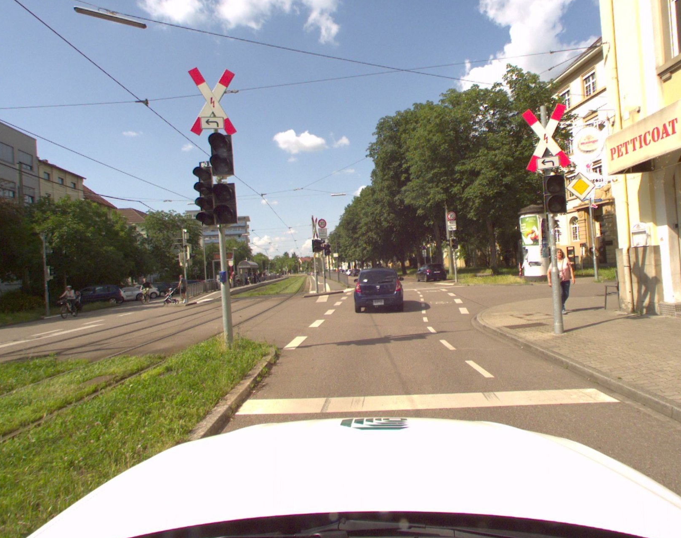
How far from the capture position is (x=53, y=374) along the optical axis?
7.36 metres

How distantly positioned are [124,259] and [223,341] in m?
43.7

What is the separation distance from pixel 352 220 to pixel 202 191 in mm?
45508

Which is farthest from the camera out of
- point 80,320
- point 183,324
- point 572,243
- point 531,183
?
point 572,243

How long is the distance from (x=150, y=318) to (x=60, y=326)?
3.41 metres

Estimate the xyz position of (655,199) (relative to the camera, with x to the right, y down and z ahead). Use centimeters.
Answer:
(692, -150, 841)

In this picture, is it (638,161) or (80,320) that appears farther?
(80,320)

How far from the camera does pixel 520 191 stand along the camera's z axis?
25278 millimetres

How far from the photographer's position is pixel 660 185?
27.0 ft

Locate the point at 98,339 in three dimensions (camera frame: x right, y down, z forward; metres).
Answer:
(-6.56, 1.89, 11.73)

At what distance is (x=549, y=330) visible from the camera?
26.5 ft

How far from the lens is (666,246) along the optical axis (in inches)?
324

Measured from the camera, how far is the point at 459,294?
62.0 ft

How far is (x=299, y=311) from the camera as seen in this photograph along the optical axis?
15.3m

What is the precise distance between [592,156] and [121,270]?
149 feet

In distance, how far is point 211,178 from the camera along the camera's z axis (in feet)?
25.1

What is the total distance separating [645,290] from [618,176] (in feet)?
9.06

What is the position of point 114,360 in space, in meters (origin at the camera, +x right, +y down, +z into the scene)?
(-4.14, 1.66, 7.91)

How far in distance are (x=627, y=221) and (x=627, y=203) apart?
40 cm

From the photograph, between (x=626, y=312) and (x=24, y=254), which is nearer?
(x=626, y=312)

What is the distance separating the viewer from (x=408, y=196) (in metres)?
31.7

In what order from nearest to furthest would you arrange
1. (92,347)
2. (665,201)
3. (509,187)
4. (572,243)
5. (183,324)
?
(665,201) < (92,347) < (183,324) < (509,187) < (572,243)
